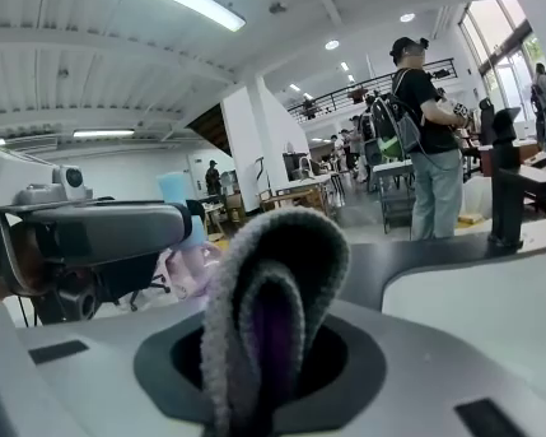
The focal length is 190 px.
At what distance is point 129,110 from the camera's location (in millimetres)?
2817

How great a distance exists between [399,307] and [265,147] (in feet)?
9.76

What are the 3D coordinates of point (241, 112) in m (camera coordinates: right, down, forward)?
(-0.655, -2.190, 3.591)

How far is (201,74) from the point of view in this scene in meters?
2.31

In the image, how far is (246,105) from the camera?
11.999 ft

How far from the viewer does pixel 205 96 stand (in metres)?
3.17

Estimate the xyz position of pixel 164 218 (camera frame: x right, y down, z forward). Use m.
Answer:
(-0.061, 0.001, 0.099)

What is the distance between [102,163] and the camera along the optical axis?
3.52m

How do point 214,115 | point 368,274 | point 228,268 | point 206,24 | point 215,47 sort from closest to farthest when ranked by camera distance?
point 228,268, point 368,274, point 206,24, point 215,47, point 214,115

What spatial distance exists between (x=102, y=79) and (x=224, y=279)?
3.56m

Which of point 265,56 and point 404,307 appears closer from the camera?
point 404,307

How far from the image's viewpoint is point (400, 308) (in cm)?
20.6

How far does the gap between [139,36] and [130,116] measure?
1.97 m

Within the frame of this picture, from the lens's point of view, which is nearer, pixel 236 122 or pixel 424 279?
pixel 424 279

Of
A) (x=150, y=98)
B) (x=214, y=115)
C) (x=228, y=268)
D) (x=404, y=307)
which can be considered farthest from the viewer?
(x=214, y=115)

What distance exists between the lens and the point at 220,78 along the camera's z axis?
8.551 ft

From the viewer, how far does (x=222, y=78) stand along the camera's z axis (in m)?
2.63

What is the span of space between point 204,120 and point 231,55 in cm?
209.4

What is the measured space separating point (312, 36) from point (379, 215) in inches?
106.19

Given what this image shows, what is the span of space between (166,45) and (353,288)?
3064 mm

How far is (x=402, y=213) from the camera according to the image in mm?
2173

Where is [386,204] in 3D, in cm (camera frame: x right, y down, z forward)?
(145.7, -15.5, 228.1)

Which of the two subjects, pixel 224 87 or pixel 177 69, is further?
pixel 224 87
